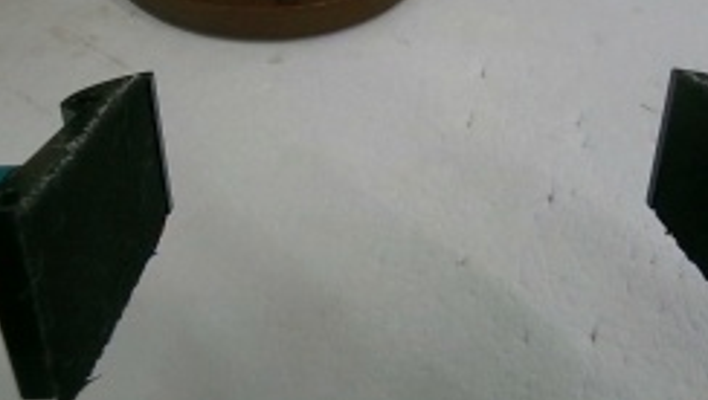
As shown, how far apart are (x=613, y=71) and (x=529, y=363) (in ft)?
0.30

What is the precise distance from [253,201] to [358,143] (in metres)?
0.03

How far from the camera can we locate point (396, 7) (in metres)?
0.18

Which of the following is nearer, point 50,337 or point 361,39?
point 50,337

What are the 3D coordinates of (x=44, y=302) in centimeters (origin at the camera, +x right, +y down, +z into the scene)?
(-3.2, 1.1, 6.7)

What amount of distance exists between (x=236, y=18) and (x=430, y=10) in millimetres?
58

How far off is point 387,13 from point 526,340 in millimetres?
103

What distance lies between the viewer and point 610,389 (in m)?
0.12

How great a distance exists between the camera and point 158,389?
0.12 meters

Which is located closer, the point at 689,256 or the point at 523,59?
the point at 689,256

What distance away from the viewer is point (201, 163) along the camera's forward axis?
14.7cm

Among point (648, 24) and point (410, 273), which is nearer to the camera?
point (410, 273)

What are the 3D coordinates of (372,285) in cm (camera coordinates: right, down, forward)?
(0.4, 1.7, 13.0)

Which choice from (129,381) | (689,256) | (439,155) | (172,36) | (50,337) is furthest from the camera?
(172,36)

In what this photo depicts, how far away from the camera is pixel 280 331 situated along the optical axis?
12.4cm

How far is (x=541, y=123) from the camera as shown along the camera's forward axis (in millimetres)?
158

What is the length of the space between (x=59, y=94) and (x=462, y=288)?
4.33 inches

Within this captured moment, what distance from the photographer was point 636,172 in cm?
15.0

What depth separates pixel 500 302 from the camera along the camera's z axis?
0.423 ft

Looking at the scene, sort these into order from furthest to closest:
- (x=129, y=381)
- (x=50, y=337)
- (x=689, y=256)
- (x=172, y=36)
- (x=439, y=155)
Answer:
(x=172, y=36), (x=439, y=155), (x=129, y=381), (x=689, y=256), (x=50, y=337)

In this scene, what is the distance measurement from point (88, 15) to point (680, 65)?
0.17 metres

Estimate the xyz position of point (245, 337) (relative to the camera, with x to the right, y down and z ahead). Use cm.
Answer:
(-2.1, 2.6, 12.3)

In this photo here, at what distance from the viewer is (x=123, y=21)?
17.5 centimetres
